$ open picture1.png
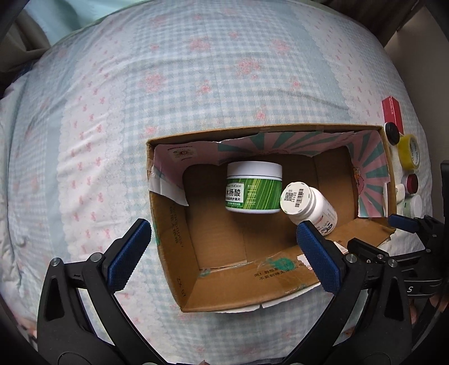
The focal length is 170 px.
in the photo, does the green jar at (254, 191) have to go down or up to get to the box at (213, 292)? down
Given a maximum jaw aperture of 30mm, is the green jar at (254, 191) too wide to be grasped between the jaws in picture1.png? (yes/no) yes
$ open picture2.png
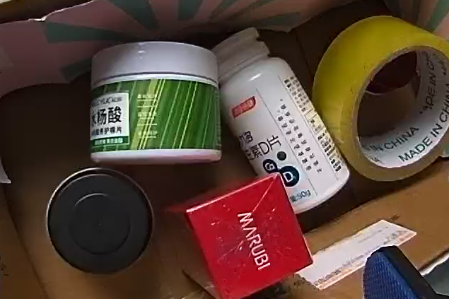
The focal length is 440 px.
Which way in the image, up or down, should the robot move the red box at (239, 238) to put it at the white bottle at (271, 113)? up
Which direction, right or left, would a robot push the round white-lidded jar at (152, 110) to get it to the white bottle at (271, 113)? right
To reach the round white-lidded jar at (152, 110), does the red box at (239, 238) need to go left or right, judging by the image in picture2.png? left
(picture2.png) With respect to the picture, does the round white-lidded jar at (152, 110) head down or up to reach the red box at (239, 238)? down
